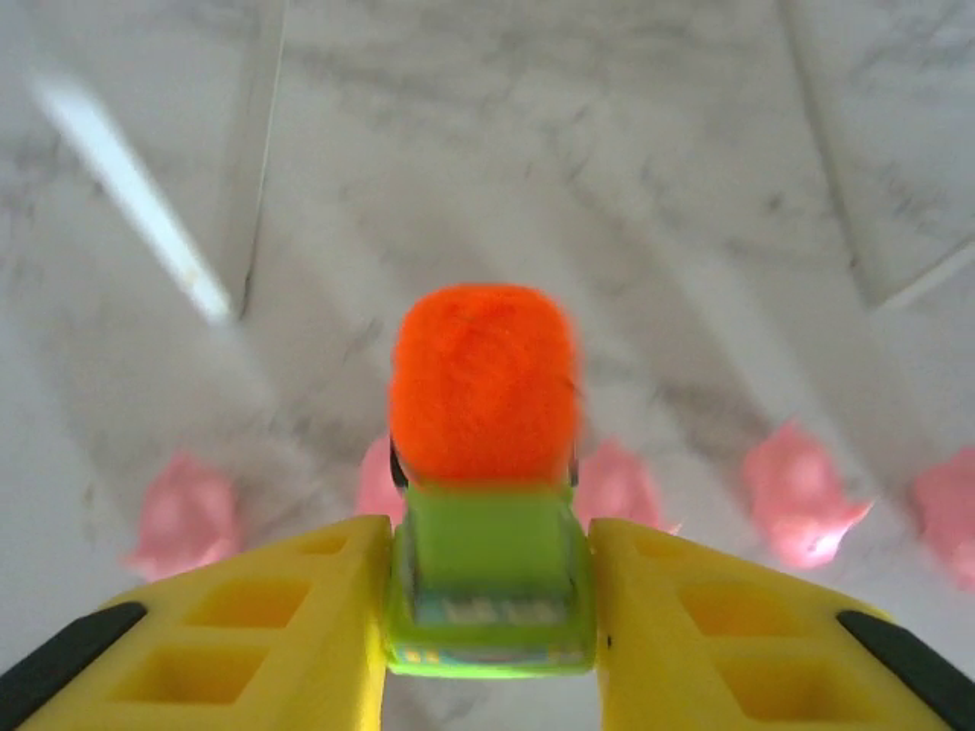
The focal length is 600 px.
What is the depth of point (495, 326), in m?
0.080
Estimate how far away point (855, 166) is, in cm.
29.3
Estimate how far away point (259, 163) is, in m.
0.271
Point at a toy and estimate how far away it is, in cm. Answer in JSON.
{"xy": [803, 513], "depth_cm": 20.1}
